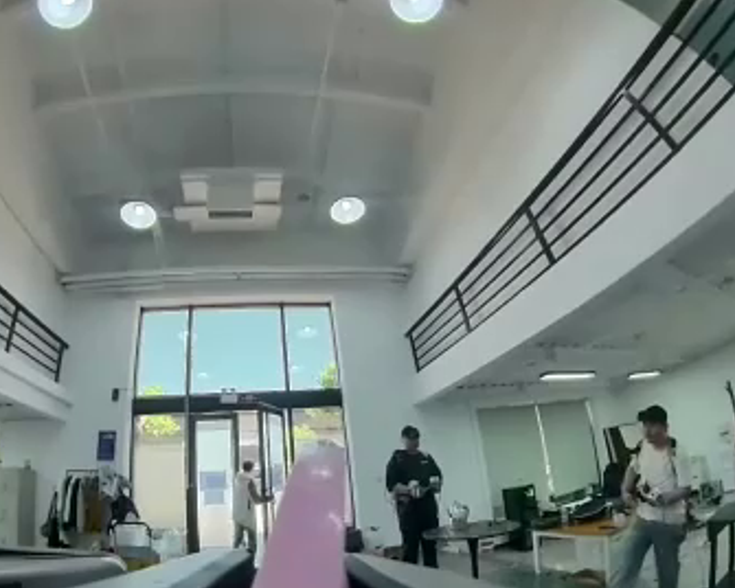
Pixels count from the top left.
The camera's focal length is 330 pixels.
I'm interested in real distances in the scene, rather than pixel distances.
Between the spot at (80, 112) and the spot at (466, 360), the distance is 5.34 m.
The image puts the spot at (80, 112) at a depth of 3.02 m.
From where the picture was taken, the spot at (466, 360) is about 3.66 m away.
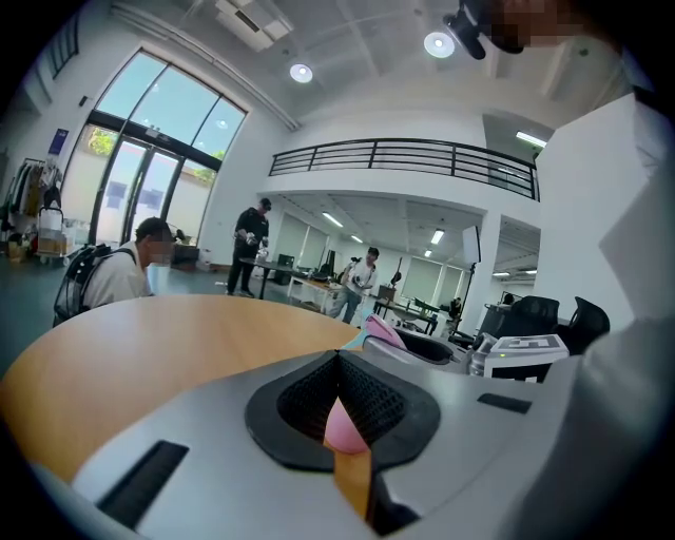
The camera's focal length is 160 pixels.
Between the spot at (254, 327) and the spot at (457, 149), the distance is 3.21 m.
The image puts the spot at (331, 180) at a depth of 2.57 m.
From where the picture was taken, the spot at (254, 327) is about 0.41 m away.
